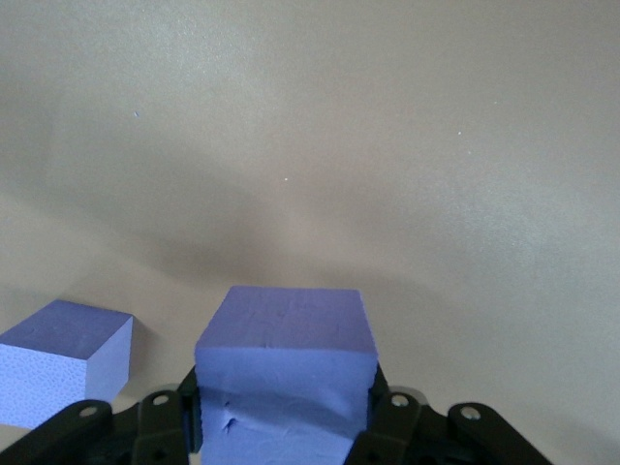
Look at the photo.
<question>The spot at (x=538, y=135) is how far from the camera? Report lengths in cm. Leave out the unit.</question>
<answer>24.8</answer>
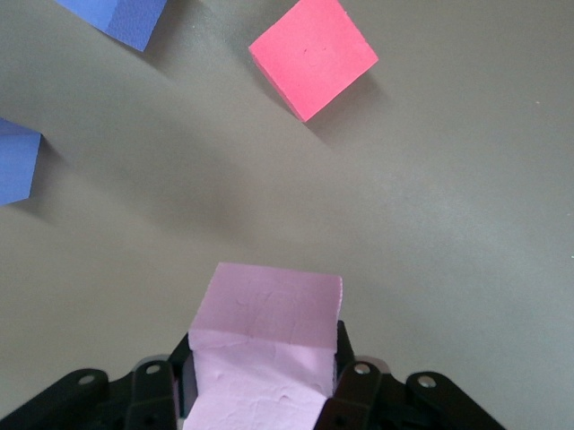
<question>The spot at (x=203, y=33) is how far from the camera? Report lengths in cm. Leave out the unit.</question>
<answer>27.0</answer>
